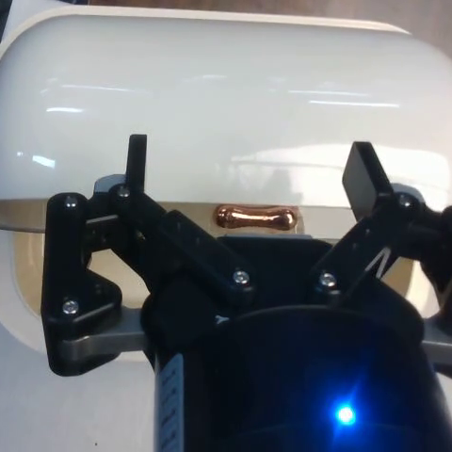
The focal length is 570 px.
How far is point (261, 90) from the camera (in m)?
0.330
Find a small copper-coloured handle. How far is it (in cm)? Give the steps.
Pixel: (230, 216)
Endpoints: (215, 216), (296, 218)
Apparent span = √((296 − 215)² + (218 − 216)²) = 81 px
True span ≈ 4.4 cm
Depth = focal length × true span / apparent span = 570 × 4.4 / 81 = 31.0 cm
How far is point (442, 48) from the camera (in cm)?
59.9
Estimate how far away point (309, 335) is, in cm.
12.2
